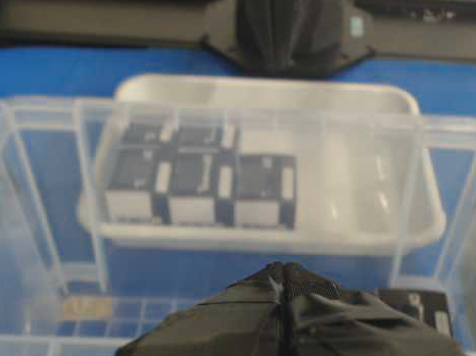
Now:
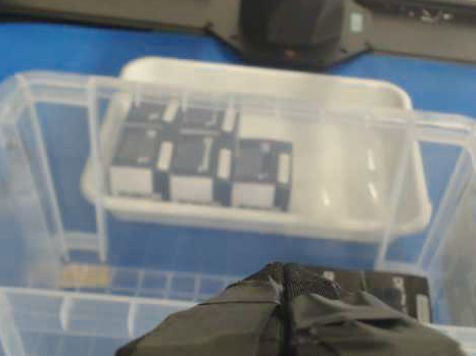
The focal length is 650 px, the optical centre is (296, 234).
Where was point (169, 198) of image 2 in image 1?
[169, 221]
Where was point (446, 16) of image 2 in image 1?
[450, 15]
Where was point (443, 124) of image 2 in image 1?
[454, 129]
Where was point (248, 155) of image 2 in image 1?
[250, 172]
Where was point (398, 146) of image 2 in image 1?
[407, 154]
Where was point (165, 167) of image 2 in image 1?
[164, 189]
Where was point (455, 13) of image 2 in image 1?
[458, 11]
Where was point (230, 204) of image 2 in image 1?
[233, 224]
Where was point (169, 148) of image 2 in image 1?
[166, 169]
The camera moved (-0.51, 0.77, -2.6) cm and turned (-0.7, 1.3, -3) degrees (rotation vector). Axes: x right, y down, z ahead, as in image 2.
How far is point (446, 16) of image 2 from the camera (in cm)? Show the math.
Match in image 1: (450, 15)
Lens distortion: small
With the camera's turn undone = (450, 15) rotated by (0.7, -1.3, 3) degrees = (447, 15)
Shift in x = 447 − 446 = 1 px, too small to triangulate
Estimated depth ≈ 94.7 cm
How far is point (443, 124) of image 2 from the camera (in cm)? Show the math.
Match in image 1: (454, 129)
Lens distortion: small
With the camera's turn undone = (454, 129) rotated by (0.7, -1.3, 3) degrees = (444, 129)
Shift in y = 129 − 124 = 5 px, too small to triangulate
Estimated depth ≈ 44.0 cm
